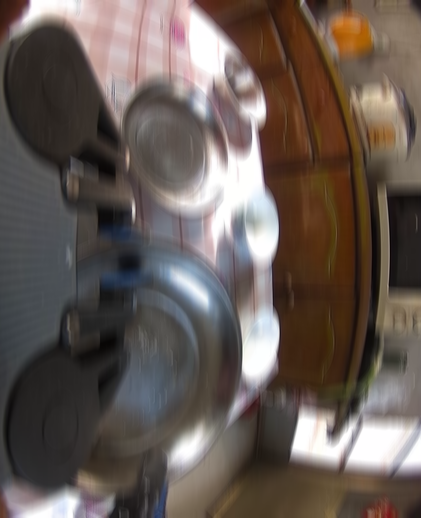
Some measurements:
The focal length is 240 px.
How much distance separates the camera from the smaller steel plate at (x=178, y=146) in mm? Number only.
338
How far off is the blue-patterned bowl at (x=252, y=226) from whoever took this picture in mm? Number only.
467
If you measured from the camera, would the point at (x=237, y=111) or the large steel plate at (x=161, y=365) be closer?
large steel plate at (x=161, y=365)
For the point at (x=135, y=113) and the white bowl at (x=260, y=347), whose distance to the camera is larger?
white bowl at (x=260, y=347)
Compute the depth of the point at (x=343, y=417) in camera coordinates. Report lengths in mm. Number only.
647
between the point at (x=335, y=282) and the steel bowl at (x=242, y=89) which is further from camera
point at (x=335, y=282)
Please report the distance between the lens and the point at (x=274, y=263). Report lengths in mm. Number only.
760
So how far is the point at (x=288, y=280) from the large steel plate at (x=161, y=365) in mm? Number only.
614
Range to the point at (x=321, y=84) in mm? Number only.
547
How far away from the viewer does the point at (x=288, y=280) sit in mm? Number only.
719
